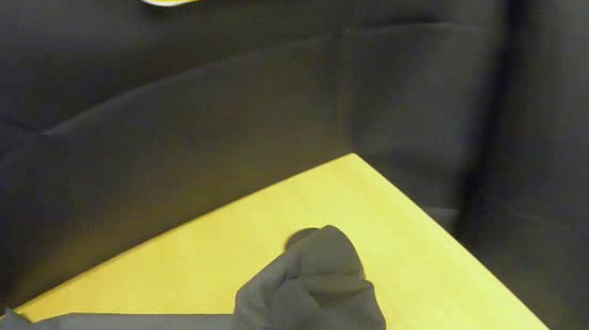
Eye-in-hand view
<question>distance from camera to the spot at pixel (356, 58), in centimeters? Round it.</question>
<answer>Depth: 33 cm.</answer>
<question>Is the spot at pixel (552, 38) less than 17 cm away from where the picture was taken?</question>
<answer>No.</answer>
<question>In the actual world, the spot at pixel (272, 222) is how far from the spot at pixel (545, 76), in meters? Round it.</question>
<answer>0.40 m</answer>
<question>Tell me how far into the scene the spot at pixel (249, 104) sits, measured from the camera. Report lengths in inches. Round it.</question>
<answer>Somewhere near 12 in.</answer>
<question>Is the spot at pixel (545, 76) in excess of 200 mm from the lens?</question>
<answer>Yes.</answer>
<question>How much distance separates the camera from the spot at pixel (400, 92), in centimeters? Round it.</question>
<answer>The camera is 39 cm from the spot at pixel (400, 92).</answer>
